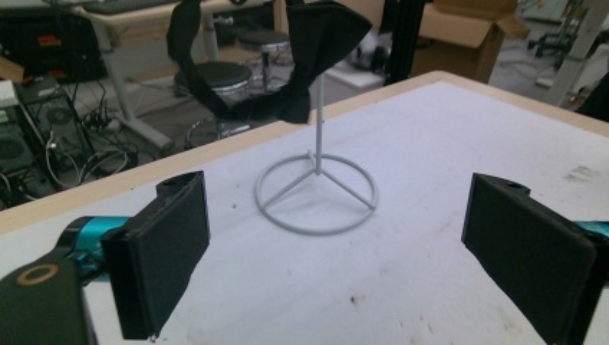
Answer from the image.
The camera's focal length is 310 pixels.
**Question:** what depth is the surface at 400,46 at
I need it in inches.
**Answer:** Looks like 60.3 in.

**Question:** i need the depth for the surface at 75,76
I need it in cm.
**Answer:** It's about 217.7 cm away.

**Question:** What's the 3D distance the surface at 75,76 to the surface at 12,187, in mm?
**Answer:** About 1416 mm.

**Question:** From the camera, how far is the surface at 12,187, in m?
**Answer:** About 1.106 m.

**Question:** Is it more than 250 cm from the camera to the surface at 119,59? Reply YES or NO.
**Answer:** NO

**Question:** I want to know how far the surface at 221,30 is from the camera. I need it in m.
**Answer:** Looks like 2.247 m.

